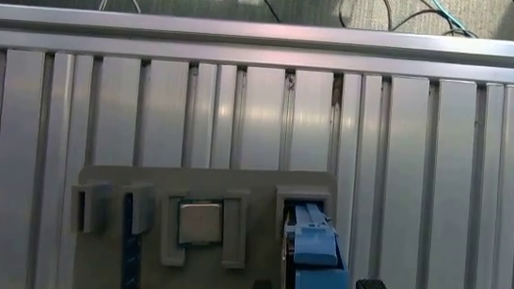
measured depth of the small square silver chip at (x=200, y=223) (cm): 28.6
the small square silver chip at (x=200, y=223) width, estimated (cm): 3.3
nearer the camera, the disk at (x=318, y=283) or the slatted metal table at (x=463, y=205): disk
